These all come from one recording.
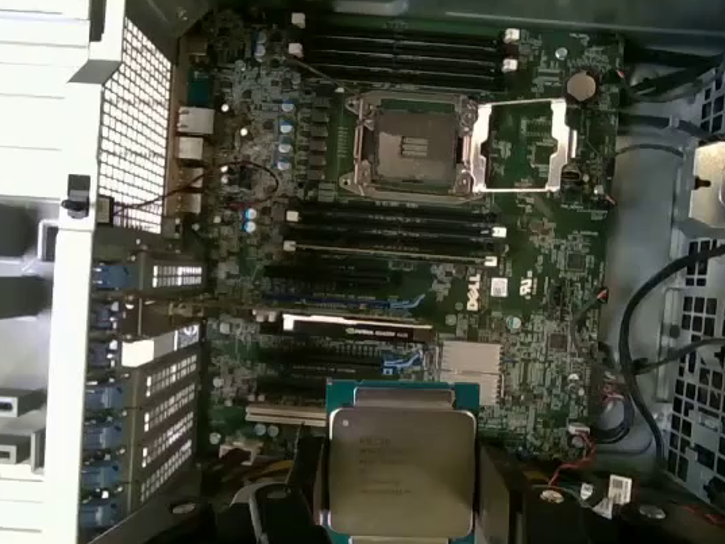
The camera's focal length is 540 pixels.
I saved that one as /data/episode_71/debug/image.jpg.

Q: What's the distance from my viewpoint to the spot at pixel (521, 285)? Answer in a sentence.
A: The estimated depth of the spot at pixel (521, 285) from the camera is 0.387 m.
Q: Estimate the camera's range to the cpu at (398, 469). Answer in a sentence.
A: Seen from the camera, the cpu at (398, 469) lies at a depth of 0.154 m.
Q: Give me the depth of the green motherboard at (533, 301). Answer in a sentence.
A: The green motherboard at (533, 301) appears at a camera distance of 0.387 m.
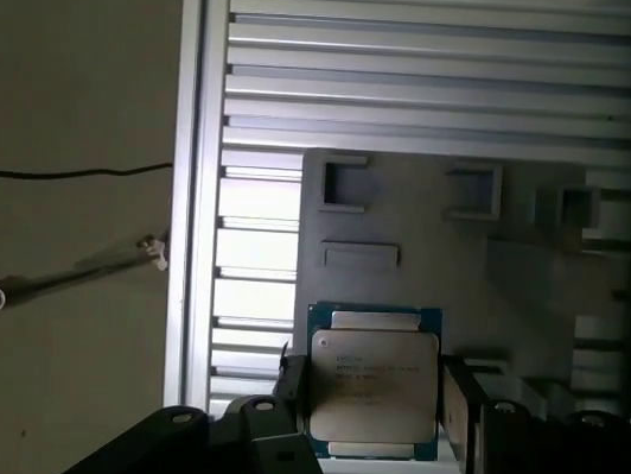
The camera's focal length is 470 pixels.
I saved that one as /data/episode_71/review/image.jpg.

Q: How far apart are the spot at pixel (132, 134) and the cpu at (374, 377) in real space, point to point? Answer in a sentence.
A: distance from the spot at pixel (132, 134) to the cpu at (374, 377) is roughly 1.201 m
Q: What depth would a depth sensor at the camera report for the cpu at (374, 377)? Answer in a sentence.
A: Along the camera's viewing axis, the cpu at (374, 377) is 0.156 m out.
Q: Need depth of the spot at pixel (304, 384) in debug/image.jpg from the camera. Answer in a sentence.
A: From the lens, the spot at pixel (304, 384) in debug/image.jpg is about 0.385 m away.
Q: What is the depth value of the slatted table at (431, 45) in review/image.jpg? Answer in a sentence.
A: Measured from the camera, the slatted table at (431, 45) in review/image.jpg is 0.354 m away.
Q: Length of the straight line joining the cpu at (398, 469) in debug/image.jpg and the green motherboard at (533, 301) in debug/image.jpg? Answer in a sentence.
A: The segment joining the cpu at (398, 469) in debug/image.jpg and the green motherboard at (533, 301) in debug/image.jpg has a length of 0.261 m.
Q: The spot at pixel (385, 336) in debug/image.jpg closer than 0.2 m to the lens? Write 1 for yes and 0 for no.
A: 0
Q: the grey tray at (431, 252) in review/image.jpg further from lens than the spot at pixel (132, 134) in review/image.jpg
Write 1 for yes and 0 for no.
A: 0
